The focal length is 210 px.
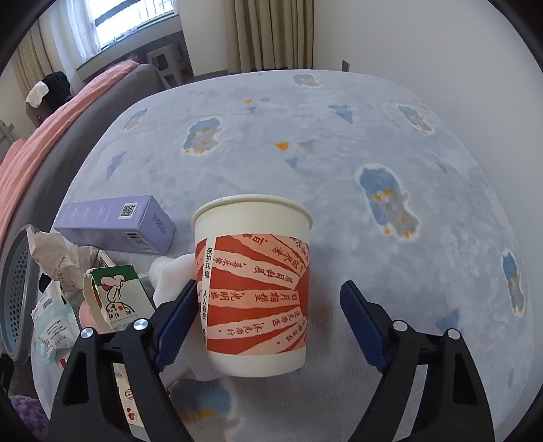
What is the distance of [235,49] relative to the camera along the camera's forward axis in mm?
1193

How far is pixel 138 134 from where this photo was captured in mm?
268

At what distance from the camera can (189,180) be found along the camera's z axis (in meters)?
0.20

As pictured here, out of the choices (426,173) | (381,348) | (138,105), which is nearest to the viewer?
(381,348)

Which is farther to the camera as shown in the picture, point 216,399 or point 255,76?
point 255,76

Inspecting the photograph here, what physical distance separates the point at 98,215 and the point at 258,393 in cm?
18.4

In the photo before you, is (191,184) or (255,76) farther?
(255,76)

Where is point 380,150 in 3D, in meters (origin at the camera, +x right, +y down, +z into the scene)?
(0.127, -0.091, 0.209)

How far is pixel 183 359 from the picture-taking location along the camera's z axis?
93 millimetres

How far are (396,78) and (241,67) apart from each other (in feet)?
4.39

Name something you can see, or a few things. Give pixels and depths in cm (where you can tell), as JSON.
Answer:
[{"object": "crumpled white tissue", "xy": [173, 272], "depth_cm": 10.9}, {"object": "table", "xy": [339, 142], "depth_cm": 21.6}, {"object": "lilac cardboard box", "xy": [111, 224], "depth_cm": 12.4}, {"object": "paper cup", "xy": [255, 288], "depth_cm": 8.3}, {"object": "opened milk carton", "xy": [111, 296], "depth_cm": 8.9}, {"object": "soft plastic wipes pack", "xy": [50, 323]}]

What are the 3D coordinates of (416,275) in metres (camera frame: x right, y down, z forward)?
(0.116, 0.039, 0.135)

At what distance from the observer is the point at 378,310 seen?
79 mm

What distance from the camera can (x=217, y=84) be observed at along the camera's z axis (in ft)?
1.12

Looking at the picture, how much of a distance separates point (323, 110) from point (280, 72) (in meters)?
0.20

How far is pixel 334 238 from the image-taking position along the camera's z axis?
0.16 metres

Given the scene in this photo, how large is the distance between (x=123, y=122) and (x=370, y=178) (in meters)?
0.46

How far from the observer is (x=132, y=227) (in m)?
0.12
